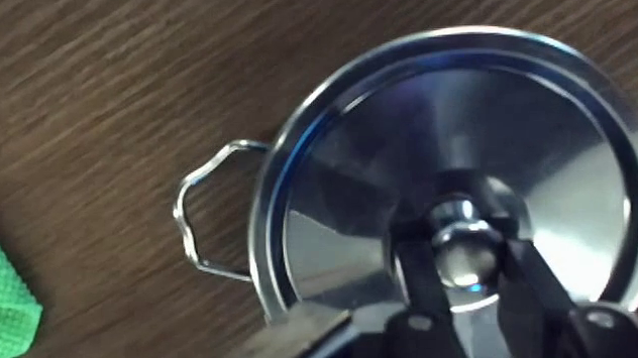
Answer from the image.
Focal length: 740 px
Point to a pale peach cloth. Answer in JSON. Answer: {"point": null}
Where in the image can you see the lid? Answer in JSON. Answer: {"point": [351, 160]}
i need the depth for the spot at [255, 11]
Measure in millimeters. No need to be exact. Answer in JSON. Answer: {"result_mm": 187}
